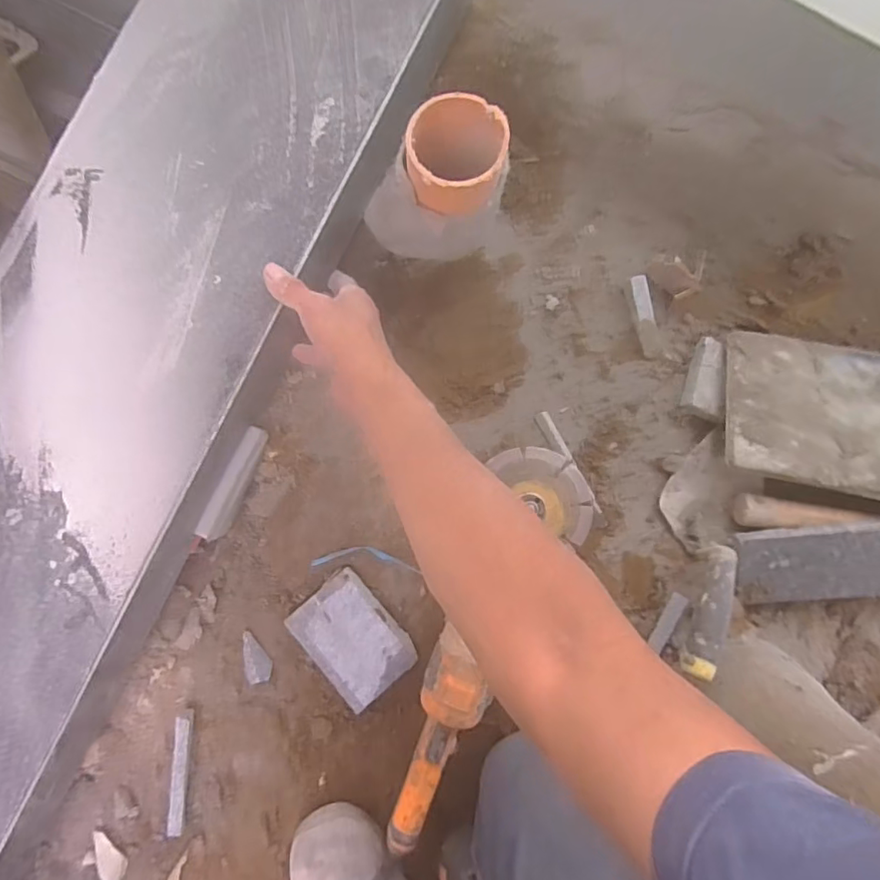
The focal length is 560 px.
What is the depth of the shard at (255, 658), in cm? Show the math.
Edge pixels: (249, 630), (255, 685)
Real size ≈ 5.7 cm
Size in pixels = √((255 − 249)² + (685 − 630)²) = 55 px
Depth = focal length × real size / size in pixels = 560 × 5.7 / 55 = 58.0 cm
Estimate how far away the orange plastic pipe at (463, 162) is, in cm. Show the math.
Edge pixels: (457, 92), (457, 216)
Real size ≈ 10.4 cm
Size in pixels = 216 − 92 = 124 px
Depth = focal length × real size / size in pixels = 560 × 10.4 / 124 = 47.0 cm
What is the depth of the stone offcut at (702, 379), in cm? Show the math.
Edge pixels: (706, 336), (704, 419)
Real size ≈ 8.8 cm
Size in pixels = √((706 − 704)² + (419 − 336)²) = 83 px
Depth = focal length × real size / size in pixels = 560 × 8.8 / 83 = 59.4 cm
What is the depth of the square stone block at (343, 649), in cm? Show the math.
Edge pixels: (313, 594), (390, 686)
Real size ≈ 12.4 cm
Size in pixels = √((390 − 313)² + (686 − 594)²) = 120 px
Depth = focal length × real size / size in pixels = 560 × 12.4 / 120 = 57.9 cm
